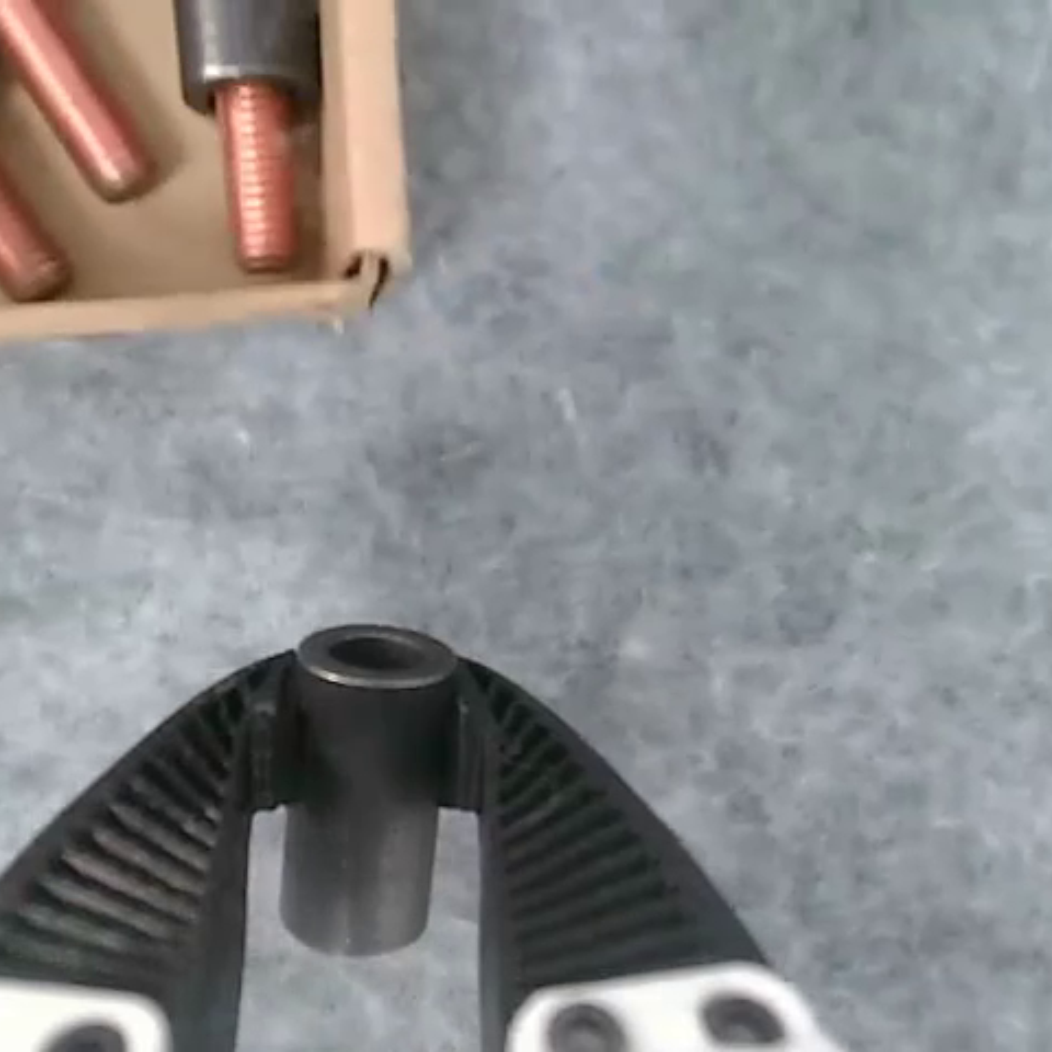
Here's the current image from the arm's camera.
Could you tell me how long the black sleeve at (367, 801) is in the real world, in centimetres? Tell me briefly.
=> Tip to tip, the black sleeve at (367, 801) measures about 3.9 centimetres.
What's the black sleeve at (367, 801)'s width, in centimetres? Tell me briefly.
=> The span of the black sleeve at (367, 801) from edge to edge is 1.9 centimetres.
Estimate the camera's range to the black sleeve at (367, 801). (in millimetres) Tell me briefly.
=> The black sleeve at (367, 801) lies at roughly 115 millimetres from the camera.
